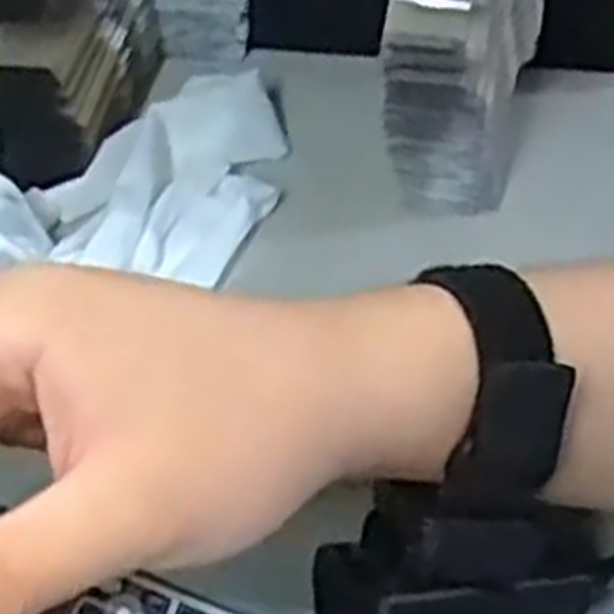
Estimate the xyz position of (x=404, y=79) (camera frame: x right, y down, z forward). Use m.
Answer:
(0.035, -0.082, 0.446)

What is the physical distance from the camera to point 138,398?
0.275 m

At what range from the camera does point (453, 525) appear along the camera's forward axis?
1.019ft

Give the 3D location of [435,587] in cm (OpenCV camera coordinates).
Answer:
(3.2, 6.8, 31.5)

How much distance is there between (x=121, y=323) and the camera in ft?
0.912

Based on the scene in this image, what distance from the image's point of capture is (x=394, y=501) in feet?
1.089

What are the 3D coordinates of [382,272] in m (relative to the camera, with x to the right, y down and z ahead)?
(0.029, -0.014, 0.492)

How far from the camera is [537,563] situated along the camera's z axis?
32.4cm

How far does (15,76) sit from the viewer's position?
483mm

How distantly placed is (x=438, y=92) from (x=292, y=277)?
0.098 m

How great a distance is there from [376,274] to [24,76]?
0.515ft

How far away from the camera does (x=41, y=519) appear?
26.3cm

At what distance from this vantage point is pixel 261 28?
0.554m

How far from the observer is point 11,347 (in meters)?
0.267
